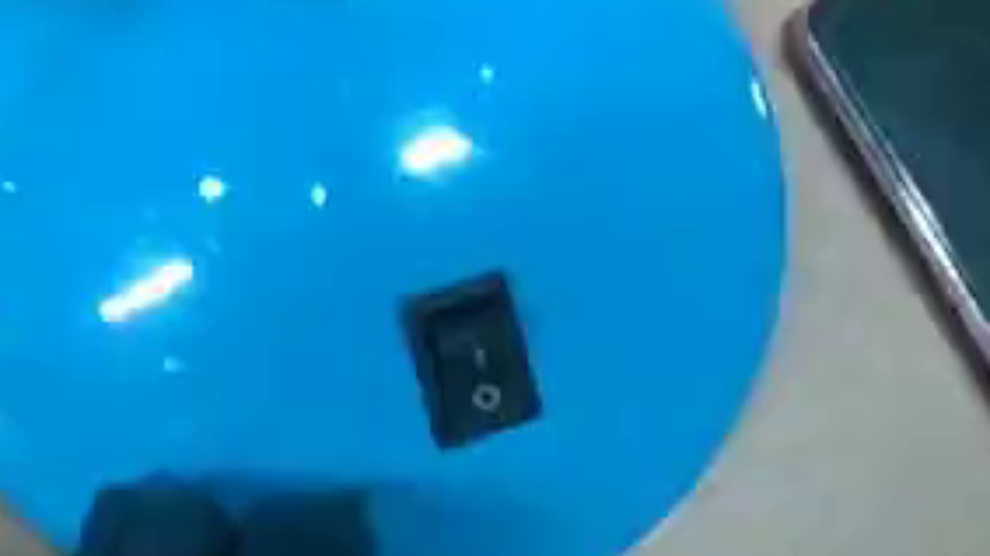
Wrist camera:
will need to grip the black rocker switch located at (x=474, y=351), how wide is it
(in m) Looks like 0.015 m.
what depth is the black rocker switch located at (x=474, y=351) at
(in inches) It's 6.9 in away.
